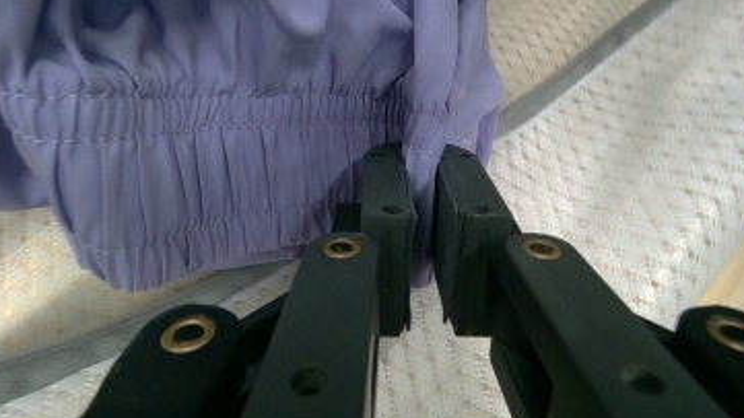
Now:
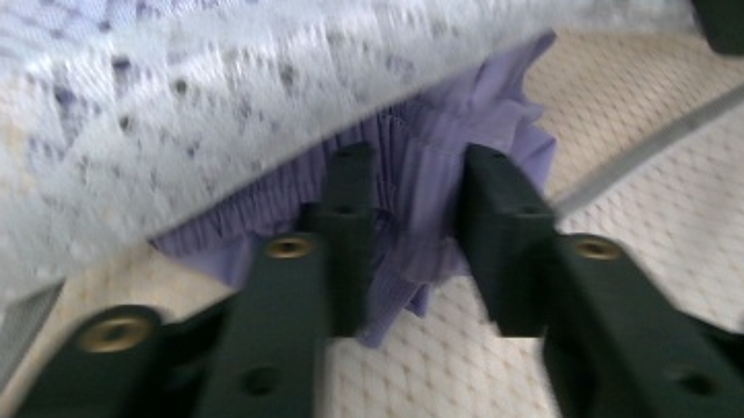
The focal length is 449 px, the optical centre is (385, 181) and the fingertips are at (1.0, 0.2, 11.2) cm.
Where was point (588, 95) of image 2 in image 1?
[519, 15]
